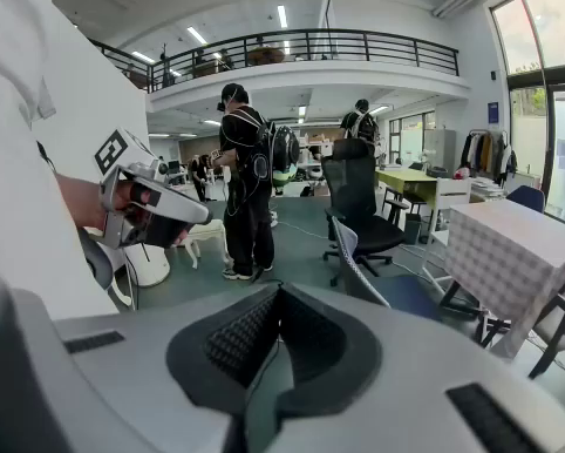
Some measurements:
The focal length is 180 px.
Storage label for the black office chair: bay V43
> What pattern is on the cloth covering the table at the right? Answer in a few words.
Checks, like gingham
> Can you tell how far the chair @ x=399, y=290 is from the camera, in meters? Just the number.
0.83
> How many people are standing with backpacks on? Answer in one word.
Two
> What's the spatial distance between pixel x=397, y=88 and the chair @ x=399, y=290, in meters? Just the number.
4.11
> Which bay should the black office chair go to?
The black office chair should go to bay V43.
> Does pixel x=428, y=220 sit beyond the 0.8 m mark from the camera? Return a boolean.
true
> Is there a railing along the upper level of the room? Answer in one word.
Yes
